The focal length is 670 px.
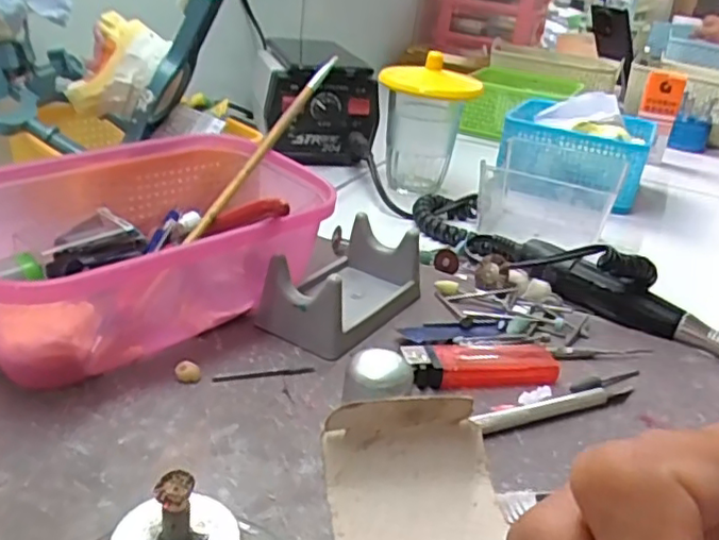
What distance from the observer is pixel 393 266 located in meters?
0.405

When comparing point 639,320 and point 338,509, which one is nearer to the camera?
point 338,509

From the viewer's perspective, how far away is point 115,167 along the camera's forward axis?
1.243 feet

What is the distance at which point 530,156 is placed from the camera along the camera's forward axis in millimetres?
571

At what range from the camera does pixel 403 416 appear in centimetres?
20.4

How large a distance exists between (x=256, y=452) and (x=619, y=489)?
17.9 centimetres

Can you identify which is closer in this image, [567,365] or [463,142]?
[567,365]

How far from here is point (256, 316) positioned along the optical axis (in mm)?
356

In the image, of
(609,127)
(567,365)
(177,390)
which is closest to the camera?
(177,390)

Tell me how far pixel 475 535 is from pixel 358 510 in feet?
0.115

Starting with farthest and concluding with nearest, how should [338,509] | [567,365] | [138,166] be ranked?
[138,166] > [567,365] > [338,509]

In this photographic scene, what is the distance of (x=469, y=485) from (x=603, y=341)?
8.13 inches

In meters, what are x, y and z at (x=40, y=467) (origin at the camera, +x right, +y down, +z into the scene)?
(-0.119, 0.074, 0.250)

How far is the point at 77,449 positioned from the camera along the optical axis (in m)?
0.259

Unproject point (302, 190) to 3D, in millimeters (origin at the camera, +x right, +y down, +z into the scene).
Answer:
(-34, -47, 396)

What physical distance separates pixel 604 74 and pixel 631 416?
2.049ft

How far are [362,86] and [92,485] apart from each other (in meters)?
0.432

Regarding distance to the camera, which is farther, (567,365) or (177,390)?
(567,365)

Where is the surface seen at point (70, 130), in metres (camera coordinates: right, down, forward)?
(-0.210, -0.102, 0.486)

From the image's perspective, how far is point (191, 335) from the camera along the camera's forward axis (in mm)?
340

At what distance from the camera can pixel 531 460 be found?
0.285 m

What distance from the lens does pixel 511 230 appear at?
20.58 inches

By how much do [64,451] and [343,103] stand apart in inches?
16.16
